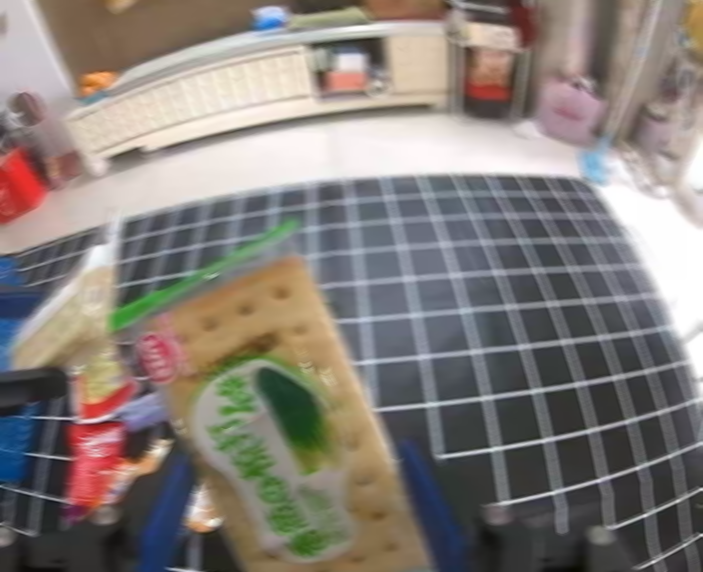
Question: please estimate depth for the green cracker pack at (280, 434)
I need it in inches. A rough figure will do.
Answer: 4 in.

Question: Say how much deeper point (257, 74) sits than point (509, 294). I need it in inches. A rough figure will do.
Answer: 39 in.

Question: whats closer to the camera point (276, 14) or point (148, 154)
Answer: Point (276, 14).

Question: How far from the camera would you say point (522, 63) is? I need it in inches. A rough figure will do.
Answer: 52 in.

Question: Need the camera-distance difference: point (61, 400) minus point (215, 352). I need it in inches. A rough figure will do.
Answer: 9 in.

